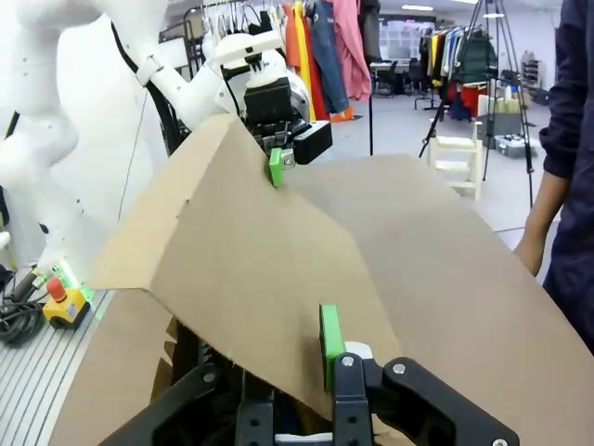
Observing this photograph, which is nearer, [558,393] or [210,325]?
[210,325]

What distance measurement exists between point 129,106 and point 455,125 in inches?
150.67

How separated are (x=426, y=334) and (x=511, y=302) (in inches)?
4.87

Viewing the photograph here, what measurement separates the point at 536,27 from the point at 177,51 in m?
6.06

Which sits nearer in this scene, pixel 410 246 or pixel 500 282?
pixel 500 282

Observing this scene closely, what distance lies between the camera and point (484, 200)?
7.673 ft

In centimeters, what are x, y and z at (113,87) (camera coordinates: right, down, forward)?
(-89.4, -68.8, 136.9)

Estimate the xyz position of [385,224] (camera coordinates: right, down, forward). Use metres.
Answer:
(0.143, -0.008, 0.533)

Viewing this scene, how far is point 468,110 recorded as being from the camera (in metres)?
3.75

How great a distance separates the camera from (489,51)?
9.733ft

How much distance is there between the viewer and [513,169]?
2795 mm

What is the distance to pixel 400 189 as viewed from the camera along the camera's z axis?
64.1cm

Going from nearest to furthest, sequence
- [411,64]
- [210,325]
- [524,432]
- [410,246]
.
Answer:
[210,325]
[524,432]
[410,246]
[411,64]

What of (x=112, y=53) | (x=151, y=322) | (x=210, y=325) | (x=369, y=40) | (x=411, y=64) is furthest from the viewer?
(x=411, y=64)

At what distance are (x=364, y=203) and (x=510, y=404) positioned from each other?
0.43 meters

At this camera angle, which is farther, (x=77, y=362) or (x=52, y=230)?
(x=52, y=230)

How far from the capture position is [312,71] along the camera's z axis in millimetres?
1550

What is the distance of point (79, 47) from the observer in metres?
1.20

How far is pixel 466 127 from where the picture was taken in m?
3.80

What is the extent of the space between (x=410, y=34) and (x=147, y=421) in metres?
6.67

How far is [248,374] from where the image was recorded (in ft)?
0.32

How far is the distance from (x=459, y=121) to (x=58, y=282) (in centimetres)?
462.7

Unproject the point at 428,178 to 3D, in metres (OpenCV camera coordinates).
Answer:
(0.277, -0.107, 0.671)
